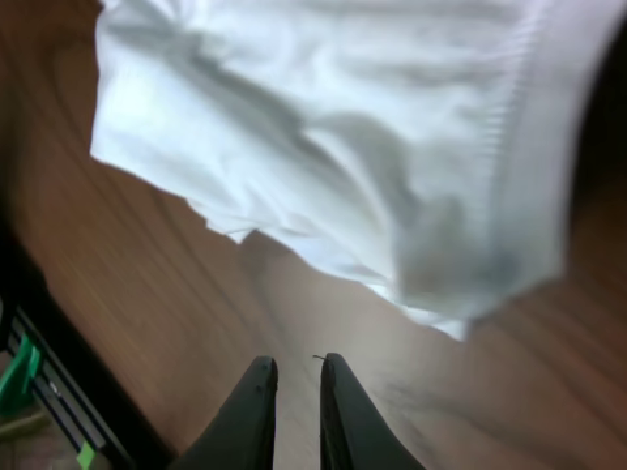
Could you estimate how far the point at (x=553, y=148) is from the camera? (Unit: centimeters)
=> 10.4 cm
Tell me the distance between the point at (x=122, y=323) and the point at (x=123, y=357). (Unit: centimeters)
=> 2.5 cm
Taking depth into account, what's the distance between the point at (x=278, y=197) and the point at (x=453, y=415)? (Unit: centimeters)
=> 11.4 cm
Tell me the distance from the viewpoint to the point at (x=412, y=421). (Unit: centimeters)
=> 18.2 cm
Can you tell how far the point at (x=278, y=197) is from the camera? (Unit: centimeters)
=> 13.9 cm
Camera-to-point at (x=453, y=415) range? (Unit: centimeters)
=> 17.3 cm
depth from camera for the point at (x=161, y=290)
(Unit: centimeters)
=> 25.1 cm
